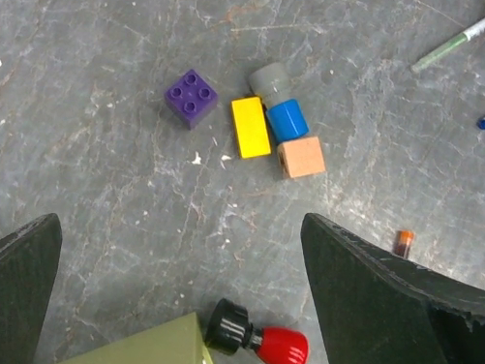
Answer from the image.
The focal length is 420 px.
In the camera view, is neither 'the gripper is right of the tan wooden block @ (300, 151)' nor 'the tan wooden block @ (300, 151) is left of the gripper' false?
No
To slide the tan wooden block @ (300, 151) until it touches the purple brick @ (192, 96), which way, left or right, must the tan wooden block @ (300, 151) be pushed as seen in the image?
Left
